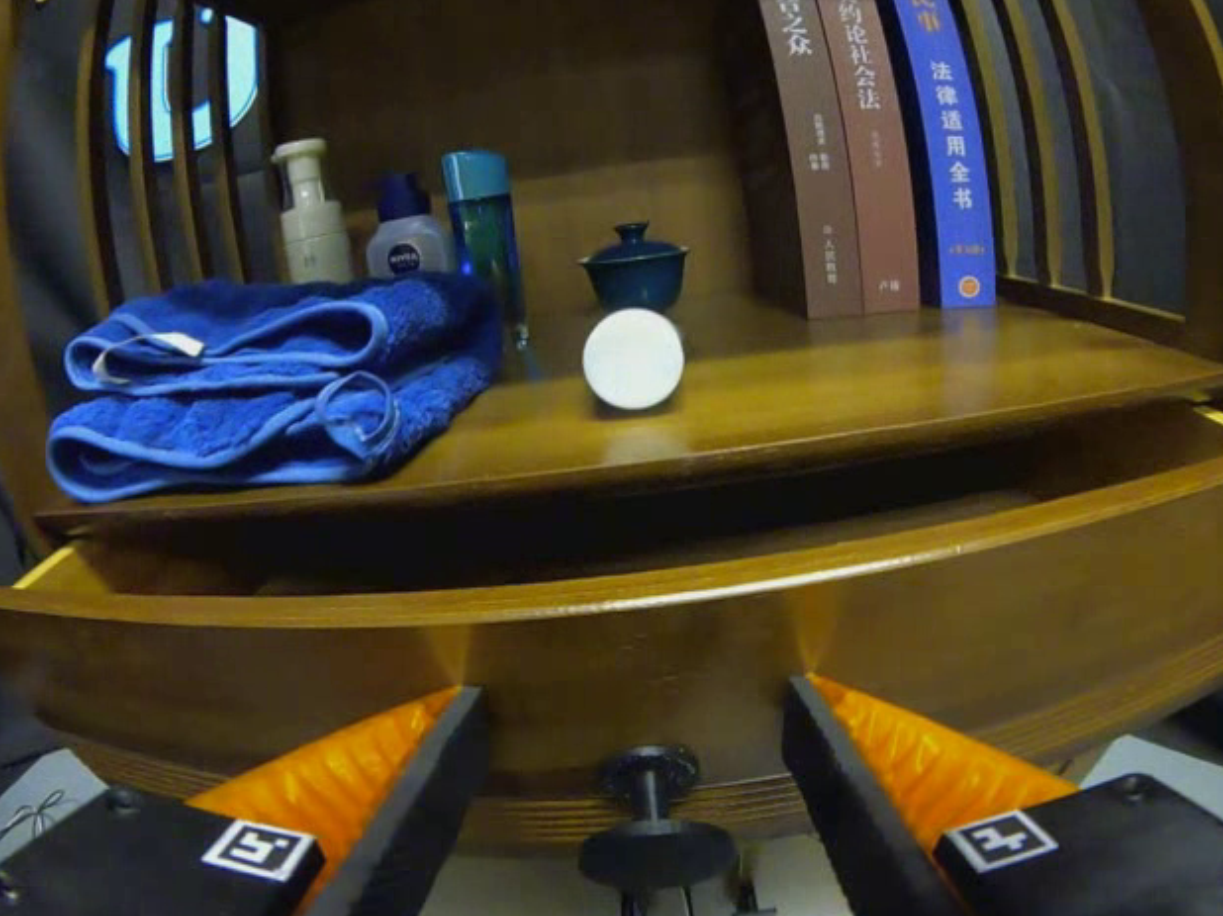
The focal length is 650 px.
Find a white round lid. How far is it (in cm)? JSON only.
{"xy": [634, 359], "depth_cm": 22.4}
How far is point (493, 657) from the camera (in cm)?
12.8
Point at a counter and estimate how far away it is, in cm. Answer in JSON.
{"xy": [933, 382], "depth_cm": 22.6}
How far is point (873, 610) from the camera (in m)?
0.126
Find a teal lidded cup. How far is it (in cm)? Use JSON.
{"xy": [634, 270], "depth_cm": 39.5}
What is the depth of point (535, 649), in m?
0.127
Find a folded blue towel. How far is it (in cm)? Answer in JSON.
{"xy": [270, 366], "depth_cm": 20.7}
